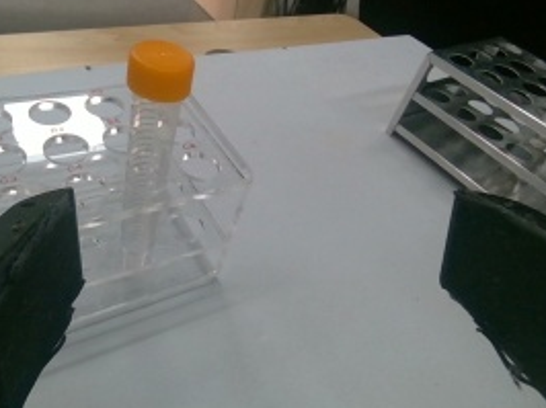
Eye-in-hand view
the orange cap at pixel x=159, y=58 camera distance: 5.4 inches
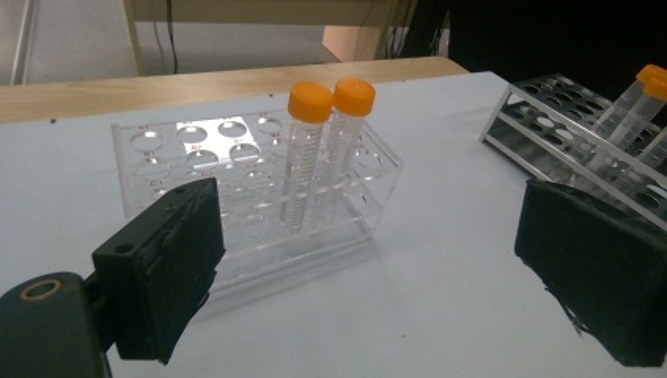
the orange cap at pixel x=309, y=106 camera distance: 6.1 inches
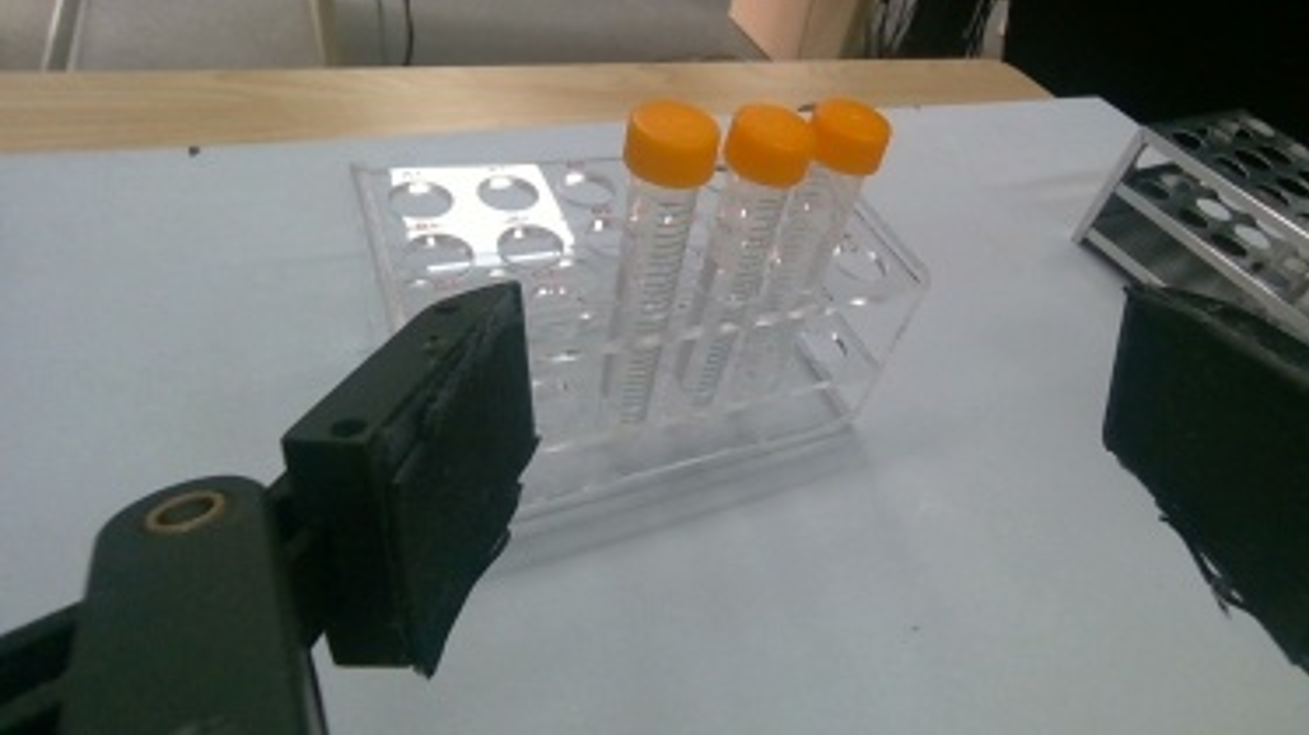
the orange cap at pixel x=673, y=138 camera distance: 6.5 inches
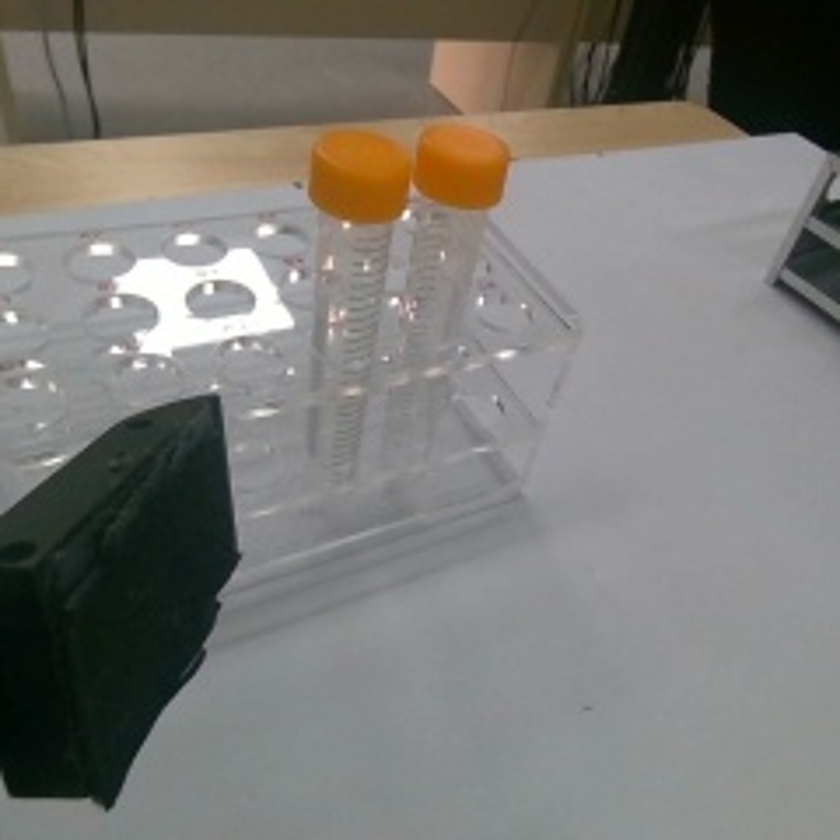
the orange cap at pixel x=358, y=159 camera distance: 6.0 inches
